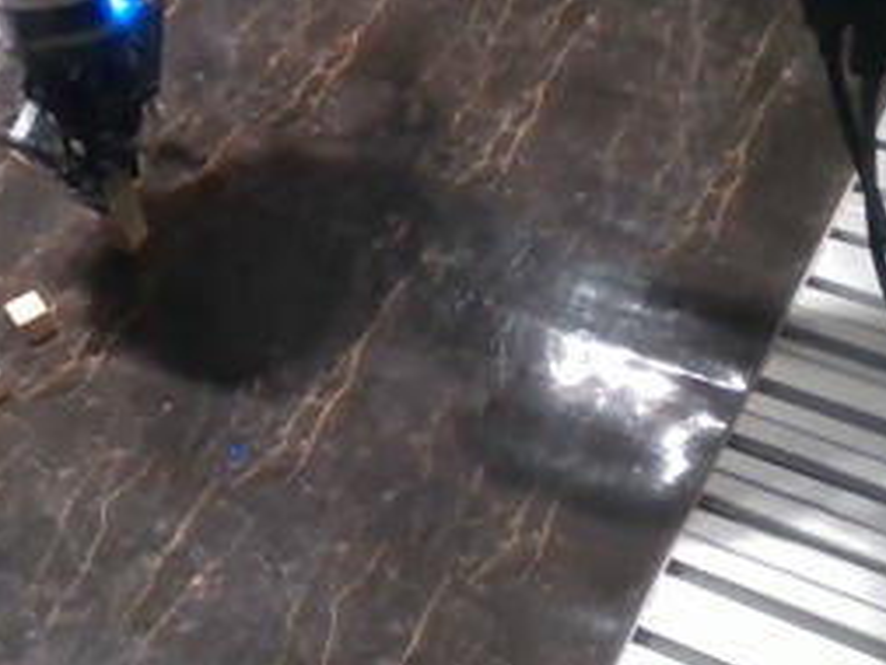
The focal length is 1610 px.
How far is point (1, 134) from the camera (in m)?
0.886
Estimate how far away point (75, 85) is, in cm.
90.0
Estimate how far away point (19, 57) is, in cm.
87.4
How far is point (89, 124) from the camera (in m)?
0.915
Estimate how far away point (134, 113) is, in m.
0.963
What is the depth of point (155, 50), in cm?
96.0
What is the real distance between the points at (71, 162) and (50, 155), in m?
0.023
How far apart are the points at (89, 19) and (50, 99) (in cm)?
5.8
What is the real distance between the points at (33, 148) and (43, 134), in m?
0.016
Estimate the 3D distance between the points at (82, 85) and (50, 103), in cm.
2.2
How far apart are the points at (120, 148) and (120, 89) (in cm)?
6.2
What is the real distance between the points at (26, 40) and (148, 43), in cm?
10.8
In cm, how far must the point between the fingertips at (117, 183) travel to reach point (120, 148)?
2.2
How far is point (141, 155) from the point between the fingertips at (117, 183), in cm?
2.4
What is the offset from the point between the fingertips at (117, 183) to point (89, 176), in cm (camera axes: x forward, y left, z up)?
-4.2, 0.7, 0.1
